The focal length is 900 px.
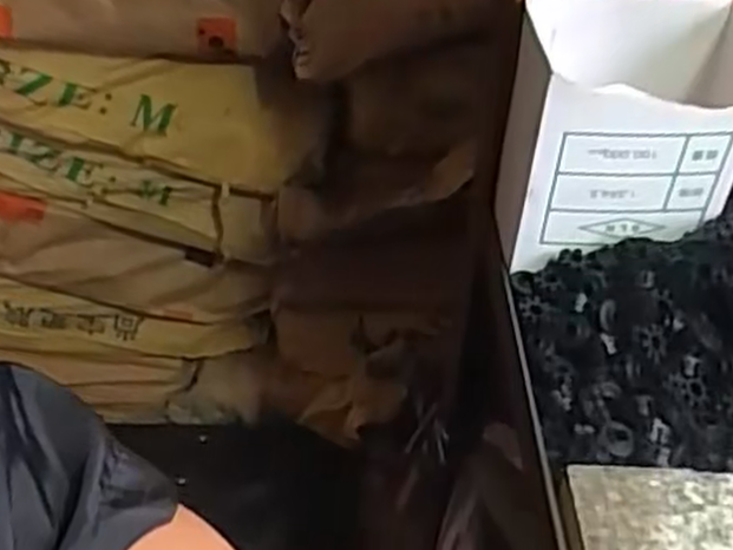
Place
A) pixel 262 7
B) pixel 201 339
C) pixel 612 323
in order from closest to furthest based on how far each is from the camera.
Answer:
pixel 612 323 → pixel 262 7 → pixel 201 339

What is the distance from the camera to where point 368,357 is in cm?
133.5

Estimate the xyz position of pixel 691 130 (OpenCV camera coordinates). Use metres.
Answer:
(0.169, -0.078, 0.490)

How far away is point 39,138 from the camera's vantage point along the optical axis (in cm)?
110.9

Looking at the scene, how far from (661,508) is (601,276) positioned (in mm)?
145

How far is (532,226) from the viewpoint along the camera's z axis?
1.770 feet

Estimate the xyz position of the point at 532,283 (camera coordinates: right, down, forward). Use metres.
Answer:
(0.097, 0.004, 0.550)

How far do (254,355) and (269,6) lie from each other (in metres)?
0.631

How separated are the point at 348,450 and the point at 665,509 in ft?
3.057

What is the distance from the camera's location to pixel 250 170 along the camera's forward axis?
3.583 feet

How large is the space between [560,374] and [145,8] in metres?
0.664

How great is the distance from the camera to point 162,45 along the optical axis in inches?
39.13

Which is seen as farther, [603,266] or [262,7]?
[262,7]

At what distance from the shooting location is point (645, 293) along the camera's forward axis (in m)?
0.512

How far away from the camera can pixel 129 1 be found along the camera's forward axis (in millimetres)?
944

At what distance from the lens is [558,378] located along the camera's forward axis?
49.3 centimetres

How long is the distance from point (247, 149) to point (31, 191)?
1.057ft

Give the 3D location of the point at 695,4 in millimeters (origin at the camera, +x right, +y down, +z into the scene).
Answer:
(183, -153, 516)

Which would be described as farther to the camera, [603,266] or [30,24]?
[30,24]

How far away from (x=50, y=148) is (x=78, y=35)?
195 millimetres

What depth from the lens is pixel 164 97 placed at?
3.427 feet

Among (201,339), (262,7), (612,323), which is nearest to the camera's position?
(612,323)

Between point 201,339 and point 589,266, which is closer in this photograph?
point 589,266
